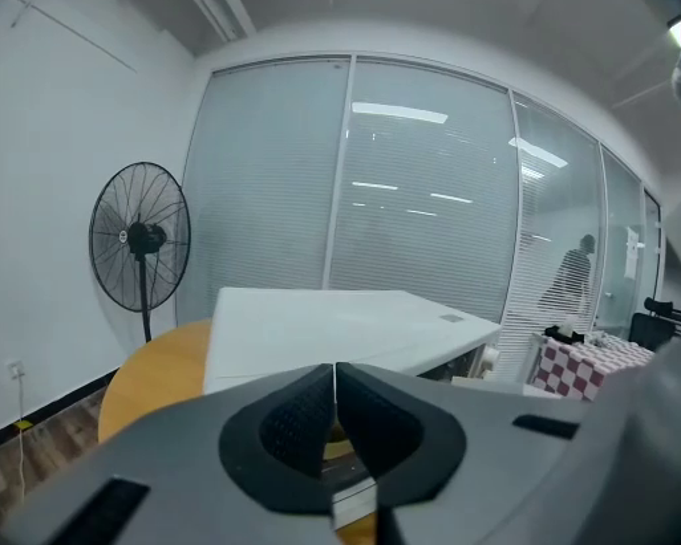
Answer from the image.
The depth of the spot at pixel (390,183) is 38.1 inches.
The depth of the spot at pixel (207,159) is 40.2 inches.
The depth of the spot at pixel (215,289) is 44.3 inches.
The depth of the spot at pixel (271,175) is 39.7 inches.
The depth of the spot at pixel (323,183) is 39.2 inches.
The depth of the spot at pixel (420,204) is 38.2 inches.
